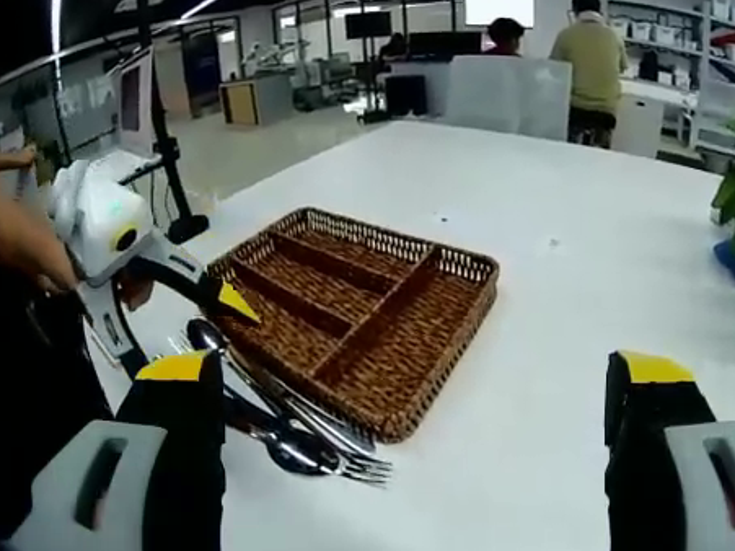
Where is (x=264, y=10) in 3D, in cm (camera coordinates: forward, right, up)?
(481.9, -210.2, 474.2)

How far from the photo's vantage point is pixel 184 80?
484.3 centimetres

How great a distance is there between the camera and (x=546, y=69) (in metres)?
0.881

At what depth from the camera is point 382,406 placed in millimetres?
328

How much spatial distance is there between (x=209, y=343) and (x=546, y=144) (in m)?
1.076

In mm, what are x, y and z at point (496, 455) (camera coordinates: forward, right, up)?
(271, 110, -171)

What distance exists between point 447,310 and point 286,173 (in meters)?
0.657

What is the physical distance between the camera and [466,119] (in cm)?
111.5

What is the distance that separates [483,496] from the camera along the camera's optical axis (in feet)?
0.793

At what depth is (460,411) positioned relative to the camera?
31.7cm

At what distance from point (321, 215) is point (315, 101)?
4959 millimetres

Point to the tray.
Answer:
(429, 274)

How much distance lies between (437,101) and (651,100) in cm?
254.3

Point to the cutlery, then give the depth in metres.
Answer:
[284, 431], 0.317 metres

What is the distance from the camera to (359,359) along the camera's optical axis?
1.231 feet

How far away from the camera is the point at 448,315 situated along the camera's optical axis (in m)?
0.419

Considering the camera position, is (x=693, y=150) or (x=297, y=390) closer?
(x=297, y=390)

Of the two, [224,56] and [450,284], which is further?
[224,56]
